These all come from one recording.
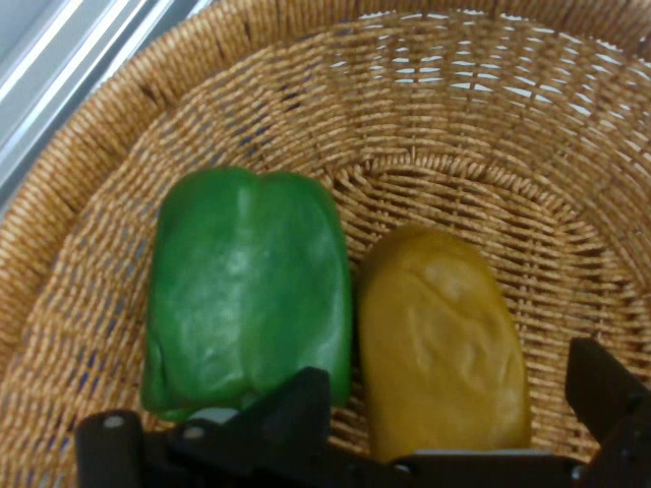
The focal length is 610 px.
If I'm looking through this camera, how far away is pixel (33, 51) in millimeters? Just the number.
232
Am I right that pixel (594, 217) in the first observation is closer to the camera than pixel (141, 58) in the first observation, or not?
No
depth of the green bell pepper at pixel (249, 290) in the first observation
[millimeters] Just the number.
165
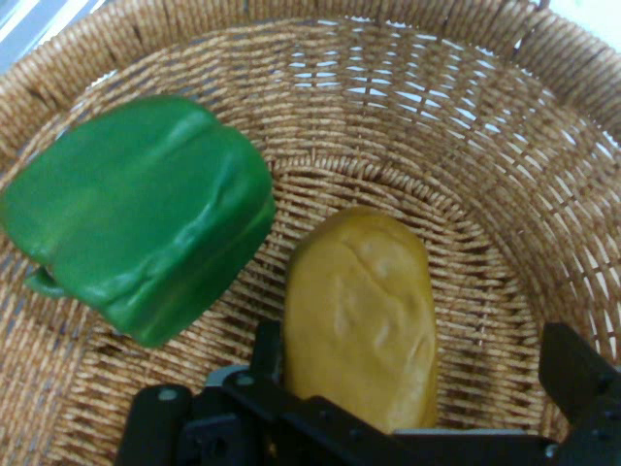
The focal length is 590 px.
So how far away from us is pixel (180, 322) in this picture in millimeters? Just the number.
189
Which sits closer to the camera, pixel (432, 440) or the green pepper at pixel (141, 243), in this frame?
pixel (432, 440)
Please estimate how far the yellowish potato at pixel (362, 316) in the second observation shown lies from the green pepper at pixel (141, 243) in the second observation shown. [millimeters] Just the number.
64
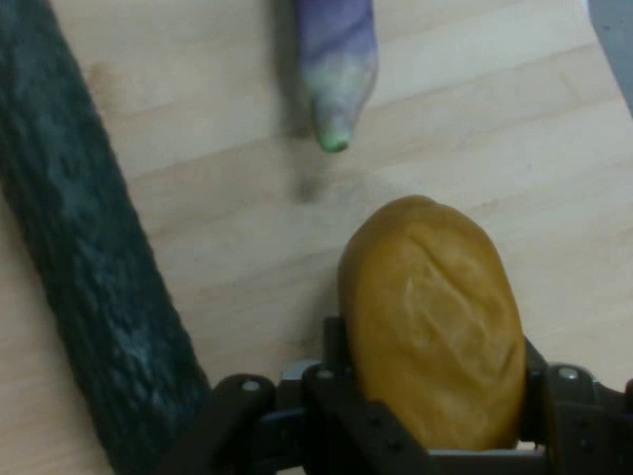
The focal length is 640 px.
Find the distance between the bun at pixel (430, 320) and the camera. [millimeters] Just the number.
138
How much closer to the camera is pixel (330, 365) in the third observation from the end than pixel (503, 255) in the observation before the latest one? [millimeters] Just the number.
47
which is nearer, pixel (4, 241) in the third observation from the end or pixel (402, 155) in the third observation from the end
pixel (4, 241) in the third observation from the end
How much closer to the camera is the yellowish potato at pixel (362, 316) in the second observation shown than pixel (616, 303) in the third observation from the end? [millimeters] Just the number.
52
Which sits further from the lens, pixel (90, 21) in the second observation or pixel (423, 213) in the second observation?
pixel (423, 213) in the second observation
